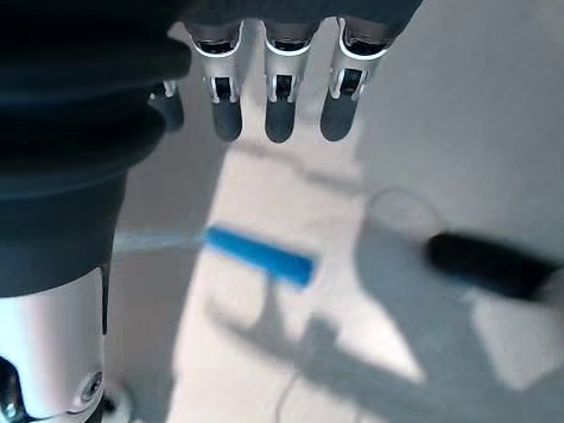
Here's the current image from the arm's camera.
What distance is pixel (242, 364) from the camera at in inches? 21.9
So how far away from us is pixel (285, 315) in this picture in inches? 21.6
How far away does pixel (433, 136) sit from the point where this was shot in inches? 20.8
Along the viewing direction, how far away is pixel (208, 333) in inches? 22.5
